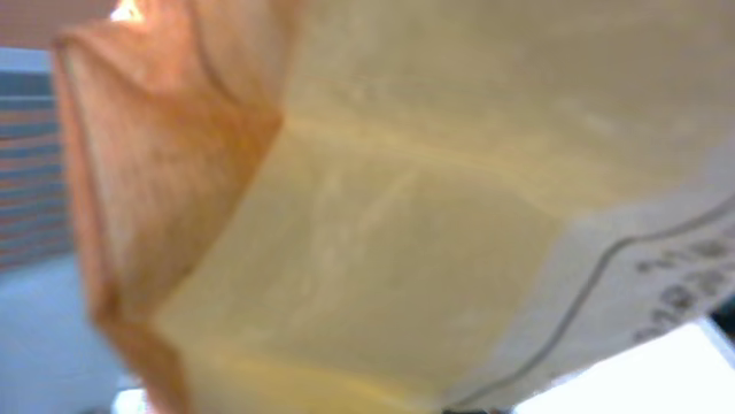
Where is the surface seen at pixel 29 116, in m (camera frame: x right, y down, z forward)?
(-0.230, -0.061, 0.250)

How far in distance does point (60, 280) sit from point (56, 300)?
0.071 ft

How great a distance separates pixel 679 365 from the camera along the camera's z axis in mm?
536

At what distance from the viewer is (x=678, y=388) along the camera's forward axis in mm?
537

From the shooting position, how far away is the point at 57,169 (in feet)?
0.969

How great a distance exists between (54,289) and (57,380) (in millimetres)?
89

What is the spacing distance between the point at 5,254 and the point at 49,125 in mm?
159

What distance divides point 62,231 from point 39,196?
0.061 m

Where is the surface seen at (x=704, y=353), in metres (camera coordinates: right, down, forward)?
(0.474, 0.207, 0.522)

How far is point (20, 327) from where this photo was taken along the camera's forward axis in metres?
0.340

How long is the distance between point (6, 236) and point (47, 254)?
5.4 centimetres

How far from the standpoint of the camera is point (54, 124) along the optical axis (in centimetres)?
26.5

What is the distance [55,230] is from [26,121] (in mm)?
138

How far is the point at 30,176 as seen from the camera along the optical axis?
285mm

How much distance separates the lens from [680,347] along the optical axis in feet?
1.757

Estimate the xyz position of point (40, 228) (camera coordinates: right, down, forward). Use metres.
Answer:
(-0.297, 0.019, 0.333)

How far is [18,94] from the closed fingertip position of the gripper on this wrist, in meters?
0.284

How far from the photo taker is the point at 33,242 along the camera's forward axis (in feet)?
1.120

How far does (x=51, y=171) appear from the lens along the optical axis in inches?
11.52
